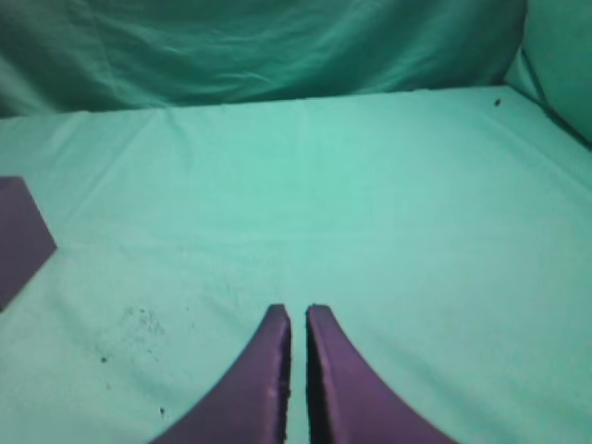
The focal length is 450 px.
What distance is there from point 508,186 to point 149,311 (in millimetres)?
339

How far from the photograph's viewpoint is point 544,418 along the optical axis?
24.8 cm

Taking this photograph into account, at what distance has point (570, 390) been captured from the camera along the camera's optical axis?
260 millimetres

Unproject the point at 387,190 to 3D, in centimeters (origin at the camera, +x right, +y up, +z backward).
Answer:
(8.9, 1.5, -45.5)

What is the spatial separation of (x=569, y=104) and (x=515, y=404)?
360 millimetres

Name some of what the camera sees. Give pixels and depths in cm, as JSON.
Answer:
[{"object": "cube", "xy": [19, 237], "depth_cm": 38.4}]

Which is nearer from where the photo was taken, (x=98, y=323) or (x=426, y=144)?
(x=98, y=323)

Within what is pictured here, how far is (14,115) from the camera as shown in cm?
71.2

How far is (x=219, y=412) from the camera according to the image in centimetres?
7.0

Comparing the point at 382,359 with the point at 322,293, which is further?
the point at 322,293

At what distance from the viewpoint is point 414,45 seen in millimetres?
602

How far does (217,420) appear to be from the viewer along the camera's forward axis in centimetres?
6.7

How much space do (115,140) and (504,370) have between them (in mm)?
551

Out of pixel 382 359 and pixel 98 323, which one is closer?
pixel 382 359

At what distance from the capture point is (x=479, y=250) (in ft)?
1.201

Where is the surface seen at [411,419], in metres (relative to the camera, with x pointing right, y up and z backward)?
(0.017, -0.032, -0.069)

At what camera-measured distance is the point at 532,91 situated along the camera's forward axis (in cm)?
56.2

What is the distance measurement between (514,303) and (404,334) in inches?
3.21
